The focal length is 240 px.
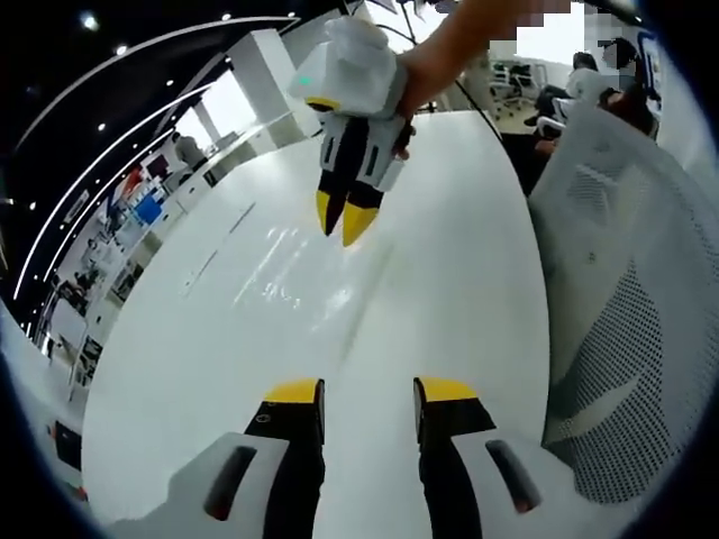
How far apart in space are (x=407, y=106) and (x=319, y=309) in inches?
8.59

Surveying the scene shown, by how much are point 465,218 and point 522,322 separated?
155 mm

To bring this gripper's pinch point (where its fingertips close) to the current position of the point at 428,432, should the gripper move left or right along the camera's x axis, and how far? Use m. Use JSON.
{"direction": "right", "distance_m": 0.023}

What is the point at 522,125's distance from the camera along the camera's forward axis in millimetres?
2115

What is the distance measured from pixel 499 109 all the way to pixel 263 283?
407.8cm

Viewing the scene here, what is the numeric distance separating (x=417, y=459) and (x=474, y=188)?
1.129 ft

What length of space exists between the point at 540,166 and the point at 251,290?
1126mm

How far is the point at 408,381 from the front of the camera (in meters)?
0.181

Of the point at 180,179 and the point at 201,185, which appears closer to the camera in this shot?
the point at 201,185

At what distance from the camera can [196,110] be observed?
3727 mm

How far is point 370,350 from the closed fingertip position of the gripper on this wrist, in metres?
0.089

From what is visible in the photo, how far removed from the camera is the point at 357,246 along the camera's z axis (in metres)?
0.308

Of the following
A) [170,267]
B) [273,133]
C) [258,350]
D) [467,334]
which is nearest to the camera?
[467,334]

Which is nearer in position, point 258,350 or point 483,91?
point 258,350

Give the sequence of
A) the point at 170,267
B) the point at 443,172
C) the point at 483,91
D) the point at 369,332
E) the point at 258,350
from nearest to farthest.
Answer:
the point at 369,332 < the point at 258,350 < the point at 443,172 < the point at 170,267 < the point at 483,91

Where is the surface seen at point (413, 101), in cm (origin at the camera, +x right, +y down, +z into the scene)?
(3.6, -12.8, 14.5)

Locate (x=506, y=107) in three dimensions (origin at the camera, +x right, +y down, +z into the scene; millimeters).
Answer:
(2233, -2614, 2648)

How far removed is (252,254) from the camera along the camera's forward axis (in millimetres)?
386

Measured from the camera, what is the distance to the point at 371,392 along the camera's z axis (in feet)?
0.602

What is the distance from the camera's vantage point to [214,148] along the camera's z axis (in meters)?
3.534

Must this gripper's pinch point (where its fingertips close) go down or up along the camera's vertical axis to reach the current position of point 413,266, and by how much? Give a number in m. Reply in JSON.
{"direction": "up", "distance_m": 0.055}

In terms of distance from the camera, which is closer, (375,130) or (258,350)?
(375,130)

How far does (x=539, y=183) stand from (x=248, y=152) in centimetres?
360.3

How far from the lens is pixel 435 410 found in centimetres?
7.4

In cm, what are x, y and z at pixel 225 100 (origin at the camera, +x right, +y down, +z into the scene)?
(-316.3, -380.0, 358.5)

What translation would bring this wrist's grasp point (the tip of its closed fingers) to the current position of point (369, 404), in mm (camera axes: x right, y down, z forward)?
(5, 62, 52)

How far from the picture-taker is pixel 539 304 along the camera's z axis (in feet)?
0.585
